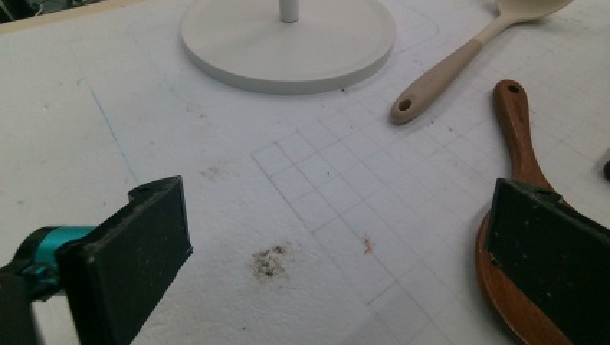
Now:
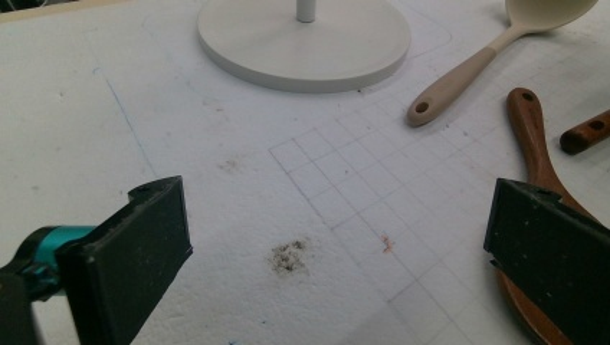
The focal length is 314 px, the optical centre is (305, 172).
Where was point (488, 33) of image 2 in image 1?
[476, 24]
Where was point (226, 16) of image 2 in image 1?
[209, 20]
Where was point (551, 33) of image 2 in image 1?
[542, 21]
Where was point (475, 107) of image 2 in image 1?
[461, 101]
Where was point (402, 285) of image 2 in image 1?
[382, 286]
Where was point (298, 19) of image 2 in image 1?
[282, 19]
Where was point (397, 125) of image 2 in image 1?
[381, 124]
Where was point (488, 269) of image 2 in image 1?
[469, 268]
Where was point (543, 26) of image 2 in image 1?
[532, 14]
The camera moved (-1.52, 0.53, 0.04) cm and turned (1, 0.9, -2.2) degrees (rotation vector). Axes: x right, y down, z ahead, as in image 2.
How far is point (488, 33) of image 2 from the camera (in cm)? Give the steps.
Match in image 1: (476, 24)
Lens distortion: small
Corrected for the turn = (476, 24) rotated by (-1, -0.9, 2.2) degrees = (474, 38)
Shift in x = 474 − 488 = -14 px
Pixels from centre = 474 − 305 = 169 px
Depth = (focal length × move right − pixels from centre × move ahead) ÷ shift = (314 × (-1.52) − 169 × 0.04) ÷ (-14) = (-477.28 − 6.76) ÷ (-14) = -484.04 ÷ (-14) = 34.6 cm
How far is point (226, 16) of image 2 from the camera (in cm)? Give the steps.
Match in image 1: (209, 20)
Lens distortion: small
Corrected for the turn = (209, 20) rotated by (-1, -0.9, 2.2) degrees = (210, 22)
Shift in x = 210 − 226 = -16 px
Pixels from centre = 210 − 305 = -95 px
Depth = (focal length × move right − pixels from centre × move ahead) ÷ shift = (314 × (-1.52) − (-95) × 0.04) ÷ (-16) = (-477.28 − (-3.8)) ÷ (-16) = -473.48 ÷ (-16) = 29.6 cm
